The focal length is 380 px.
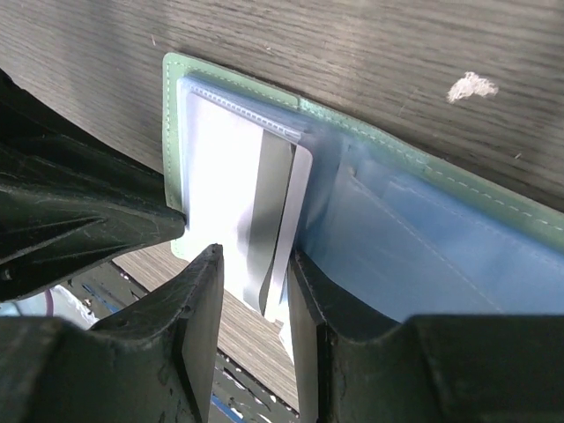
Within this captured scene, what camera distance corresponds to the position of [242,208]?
0.475ft

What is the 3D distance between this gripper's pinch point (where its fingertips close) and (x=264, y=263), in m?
0.005

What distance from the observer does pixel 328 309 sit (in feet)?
0.28

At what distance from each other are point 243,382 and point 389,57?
0.695ft

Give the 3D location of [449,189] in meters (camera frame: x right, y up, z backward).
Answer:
(0.044, 0.006, -0.103)

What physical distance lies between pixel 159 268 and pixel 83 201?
0.370ft

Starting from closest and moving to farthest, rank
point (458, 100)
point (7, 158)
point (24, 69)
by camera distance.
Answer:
1. point (458, 100)
2. point (7, 158)
3. point (24, 69)

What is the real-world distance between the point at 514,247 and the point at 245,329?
0.15m

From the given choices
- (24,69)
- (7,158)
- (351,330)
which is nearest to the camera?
(351,330)

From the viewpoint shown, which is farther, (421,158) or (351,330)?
(421,158)

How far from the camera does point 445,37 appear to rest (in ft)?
0.30

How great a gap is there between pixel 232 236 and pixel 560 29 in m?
0.12

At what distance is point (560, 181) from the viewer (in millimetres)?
90

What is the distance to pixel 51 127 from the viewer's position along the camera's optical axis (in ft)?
0.46

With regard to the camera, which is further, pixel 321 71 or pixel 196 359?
pixel 321 71

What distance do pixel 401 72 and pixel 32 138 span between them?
13.1 centimetres

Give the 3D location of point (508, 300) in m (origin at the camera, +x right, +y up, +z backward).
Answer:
(0.060, -0.024, -0.104)

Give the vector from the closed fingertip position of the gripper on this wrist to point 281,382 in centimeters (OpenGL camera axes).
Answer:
(1.1, -7.8, -6.2)

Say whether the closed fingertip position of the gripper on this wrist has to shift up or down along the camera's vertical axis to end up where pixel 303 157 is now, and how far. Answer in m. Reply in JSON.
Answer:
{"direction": "up", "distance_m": 0.034}

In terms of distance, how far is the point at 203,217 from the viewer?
16.2 centimetres

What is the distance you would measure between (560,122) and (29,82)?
27.1 cm

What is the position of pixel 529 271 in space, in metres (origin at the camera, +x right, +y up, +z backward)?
(0.062, -0.015, -0.098)

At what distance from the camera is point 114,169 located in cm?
15.8

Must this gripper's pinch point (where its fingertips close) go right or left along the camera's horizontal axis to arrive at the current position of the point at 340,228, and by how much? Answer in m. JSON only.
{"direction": "right", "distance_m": 0.030}

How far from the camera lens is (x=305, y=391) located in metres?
0.09

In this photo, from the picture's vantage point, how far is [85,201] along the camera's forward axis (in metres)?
0.13

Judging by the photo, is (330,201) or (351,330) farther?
(330,201)
